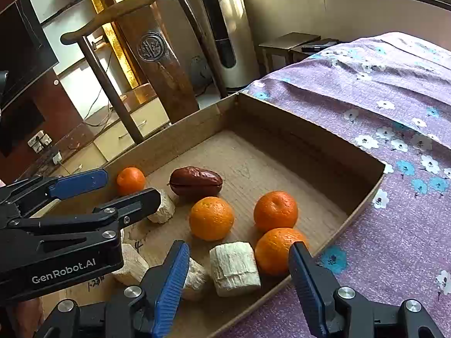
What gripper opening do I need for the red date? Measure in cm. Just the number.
2.8
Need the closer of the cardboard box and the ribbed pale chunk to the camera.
ribbed pale chunk
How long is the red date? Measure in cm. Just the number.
4.8
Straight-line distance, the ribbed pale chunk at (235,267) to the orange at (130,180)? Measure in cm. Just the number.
15.4
